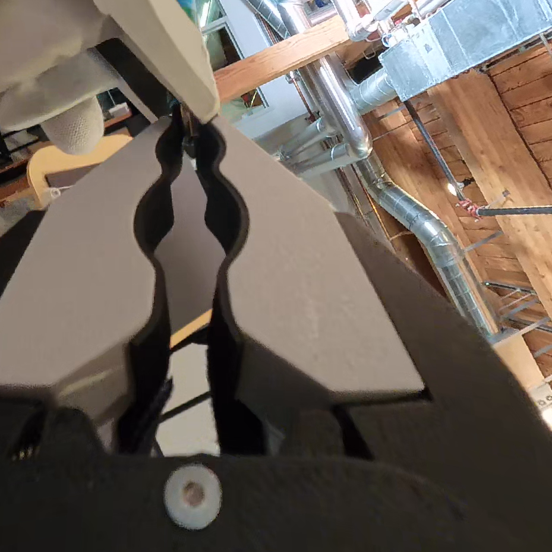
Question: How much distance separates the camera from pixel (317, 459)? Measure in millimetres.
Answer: Its depth is about 61 millimeters.

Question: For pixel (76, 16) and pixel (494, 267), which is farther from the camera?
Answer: Pixel (494, 267) is more distant.

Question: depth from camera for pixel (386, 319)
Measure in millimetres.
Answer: Maybe 81 millimeters.

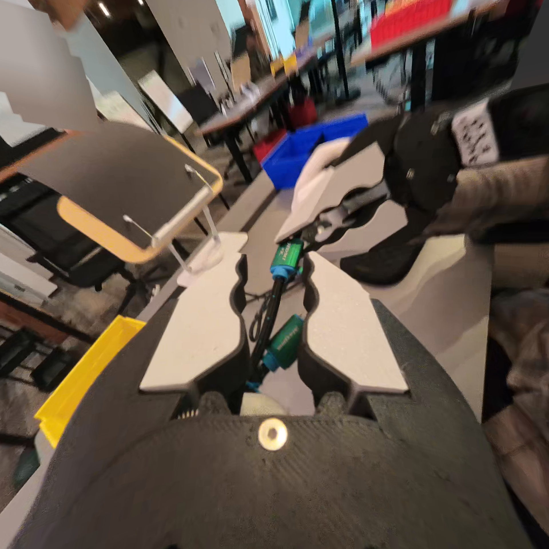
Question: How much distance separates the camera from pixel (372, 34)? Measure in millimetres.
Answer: Its depth is about 1418 millimeters.

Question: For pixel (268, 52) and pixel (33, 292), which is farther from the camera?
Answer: Pixel (268, 52) is more distant.

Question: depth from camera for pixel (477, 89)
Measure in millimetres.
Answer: Maybe 2007 millimeters.

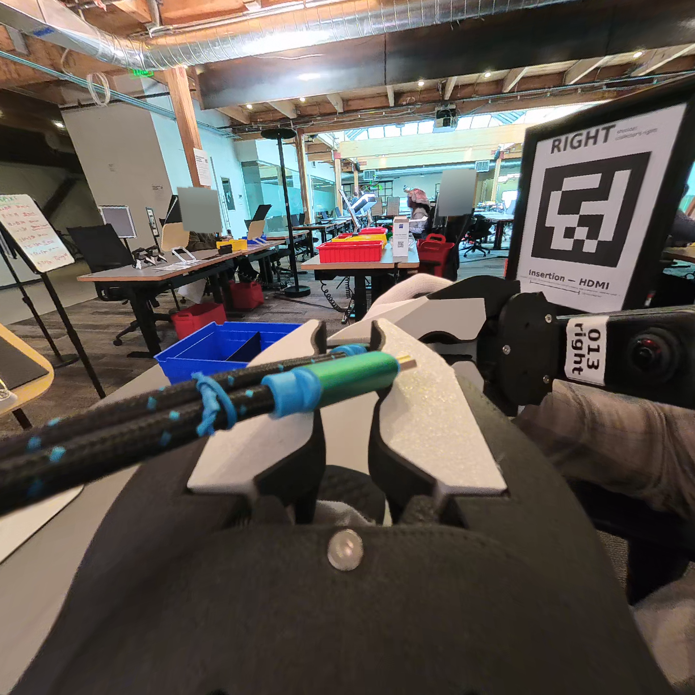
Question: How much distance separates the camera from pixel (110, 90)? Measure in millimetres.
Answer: Its depth is about 3970 millimeters.

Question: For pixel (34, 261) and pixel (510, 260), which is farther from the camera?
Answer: Pixel (34, 261) is more distant.

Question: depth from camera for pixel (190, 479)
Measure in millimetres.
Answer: Maybe 64 millimeters.

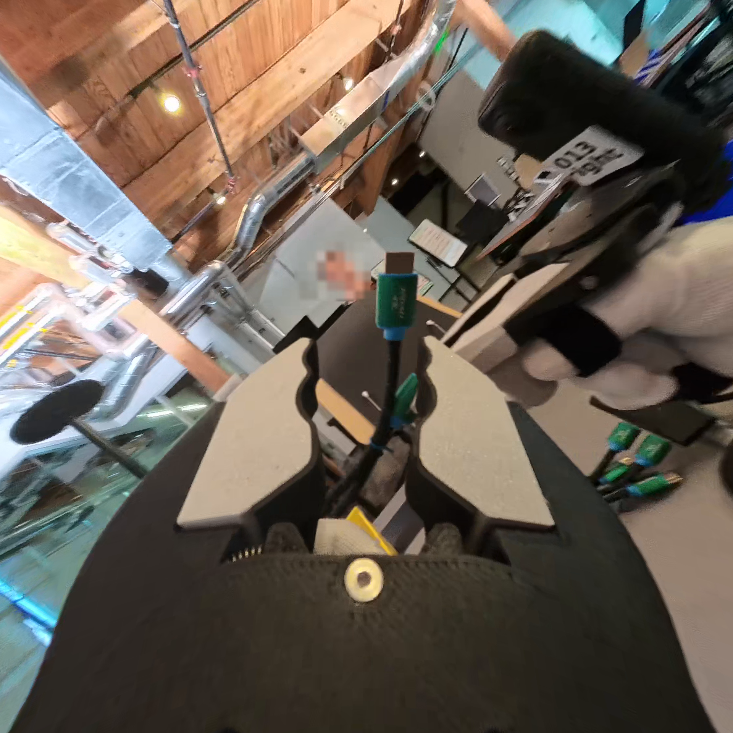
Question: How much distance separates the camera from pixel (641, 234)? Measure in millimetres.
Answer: Its depth is about 127 millimeters.

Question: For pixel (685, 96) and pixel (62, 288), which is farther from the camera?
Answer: Pixel (685, 96) is more distant.

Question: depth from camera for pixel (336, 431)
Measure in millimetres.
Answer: Maybe 4201 millimeters.

